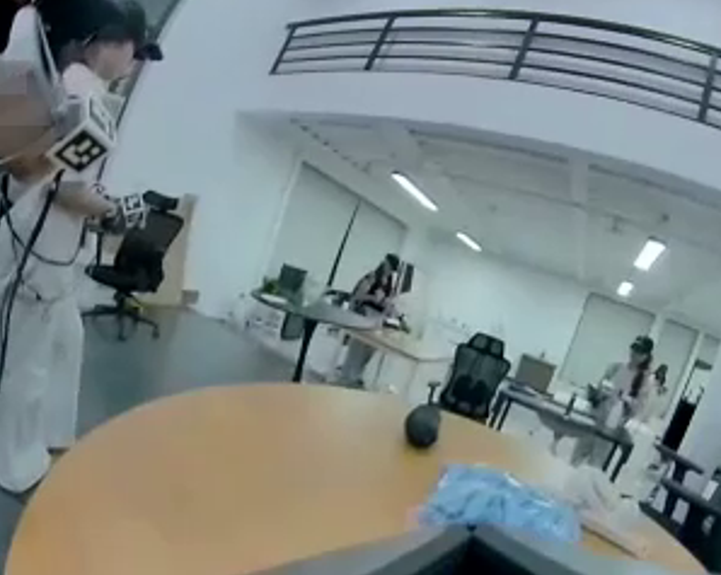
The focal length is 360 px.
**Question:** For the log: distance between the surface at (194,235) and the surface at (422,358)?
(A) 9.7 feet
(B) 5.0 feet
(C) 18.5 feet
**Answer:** A

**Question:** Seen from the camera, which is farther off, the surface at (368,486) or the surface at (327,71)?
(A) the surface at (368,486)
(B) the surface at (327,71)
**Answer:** B

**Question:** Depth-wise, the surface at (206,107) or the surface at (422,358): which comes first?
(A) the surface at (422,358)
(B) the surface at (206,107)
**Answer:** A

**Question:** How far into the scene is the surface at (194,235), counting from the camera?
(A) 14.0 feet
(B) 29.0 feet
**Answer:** A

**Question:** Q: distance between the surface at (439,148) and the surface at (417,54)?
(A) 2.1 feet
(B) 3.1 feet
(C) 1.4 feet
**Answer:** B

